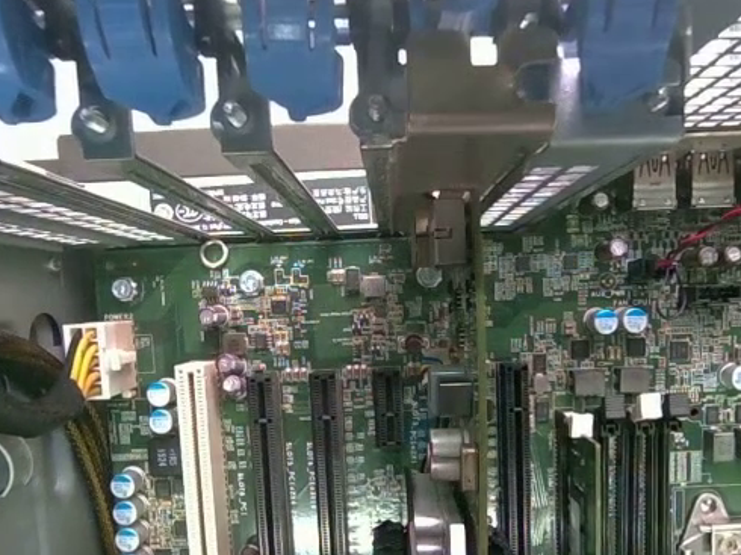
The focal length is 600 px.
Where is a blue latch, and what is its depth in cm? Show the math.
Position in the image: (291, 52)
Edge pixels: (246, 57), (335, 47)
Apparent size = sqrt((335 - 246)**2 + (57 - 47)**2) = 90 px
True size ~ 1.1 cm
Distance = focal length * true size / apparent size = 600 * 1.1 / 90 = 7.3 cm
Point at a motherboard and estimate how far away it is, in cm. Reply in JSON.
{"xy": [297, 337], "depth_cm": 19.6}
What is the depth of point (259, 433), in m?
0.197
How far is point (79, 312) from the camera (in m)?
0.197
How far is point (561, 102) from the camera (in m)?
0.084
